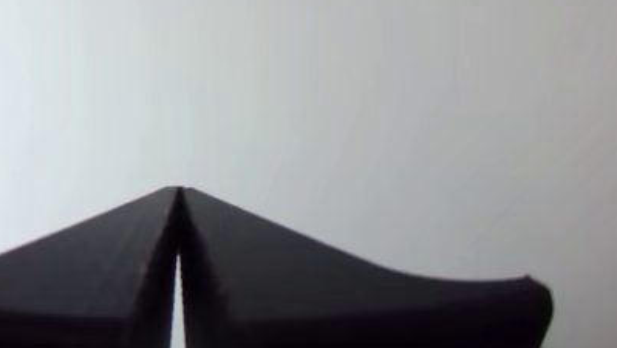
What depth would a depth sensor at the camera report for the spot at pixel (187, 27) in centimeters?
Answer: 66.4 centimeters
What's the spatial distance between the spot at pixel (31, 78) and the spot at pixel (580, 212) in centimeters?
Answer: 82.3 centimeters
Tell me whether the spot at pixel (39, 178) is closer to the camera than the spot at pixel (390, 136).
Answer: no
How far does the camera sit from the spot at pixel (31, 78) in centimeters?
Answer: 73.9 centimeters
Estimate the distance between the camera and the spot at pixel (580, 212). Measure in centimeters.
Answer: 63.5 centimeters
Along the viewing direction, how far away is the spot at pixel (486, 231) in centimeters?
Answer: 65.9 centimeters
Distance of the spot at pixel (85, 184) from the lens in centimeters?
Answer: 75.6 centimeters
